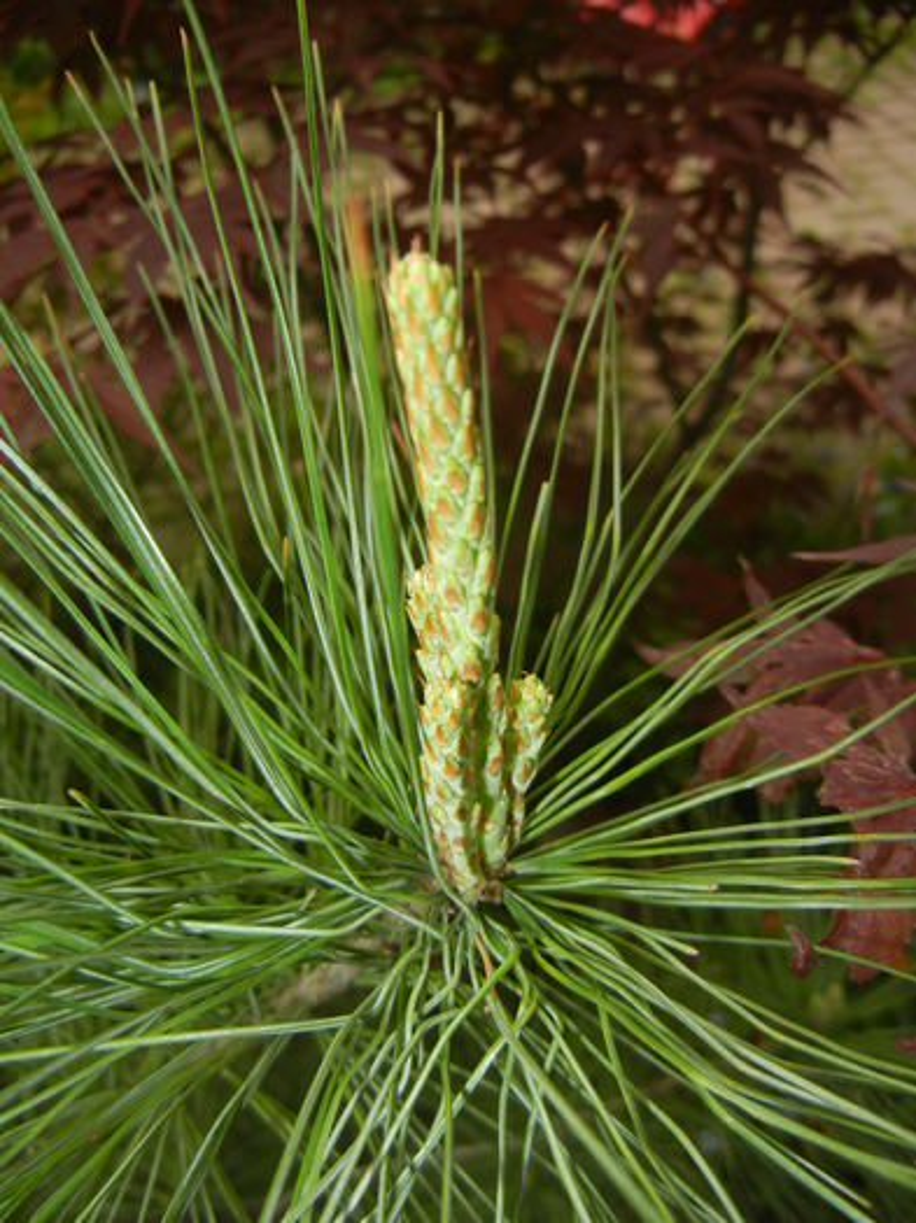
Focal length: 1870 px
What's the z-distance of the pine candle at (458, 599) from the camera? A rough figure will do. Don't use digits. Two hundred seventy-one millimetres
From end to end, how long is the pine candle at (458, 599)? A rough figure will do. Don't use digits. Ninety-five millimetres
